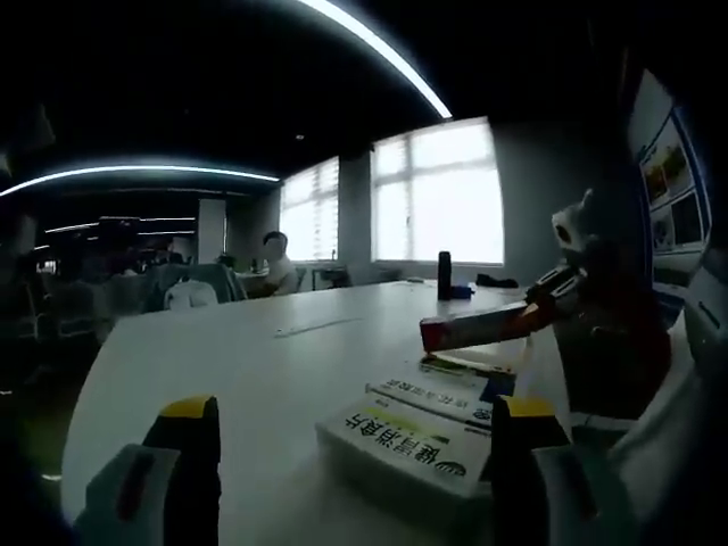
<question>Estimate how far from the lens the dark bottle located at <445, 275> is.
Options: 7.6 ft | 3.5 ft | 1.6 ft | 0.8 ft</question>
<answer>3.5 ft</answer>
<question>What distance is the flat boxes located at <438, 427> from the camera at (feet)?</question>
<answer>0.5 ft</answer>
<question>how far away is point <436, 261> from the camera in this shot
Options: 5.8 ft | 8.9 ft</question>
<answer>8.9 ft</answer>
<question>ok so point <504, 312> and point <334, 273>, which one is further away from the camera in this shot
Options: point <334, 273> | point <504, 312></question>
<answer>point <334, 273></answer>
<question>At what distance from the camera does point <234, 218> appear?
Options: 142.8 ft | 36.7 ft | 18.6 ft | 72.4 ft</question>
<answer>18.6 ft</answer>
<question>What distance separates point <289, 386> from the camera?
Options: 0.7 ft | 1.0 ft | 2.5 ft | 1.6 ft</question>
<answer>1.0 ft</answer>
